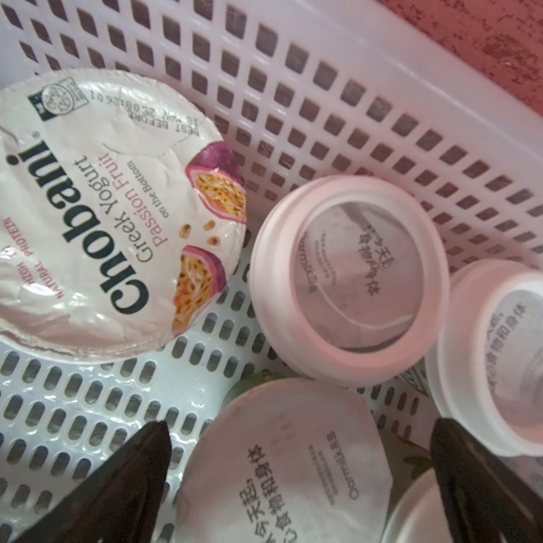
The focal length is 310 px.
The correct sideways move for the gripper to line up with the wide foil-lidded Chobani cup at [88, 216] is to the left.
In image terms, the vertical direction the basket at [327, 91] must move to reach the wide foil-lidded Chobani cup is down.
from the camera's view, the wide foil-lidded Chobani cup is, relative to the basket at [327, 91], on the left.
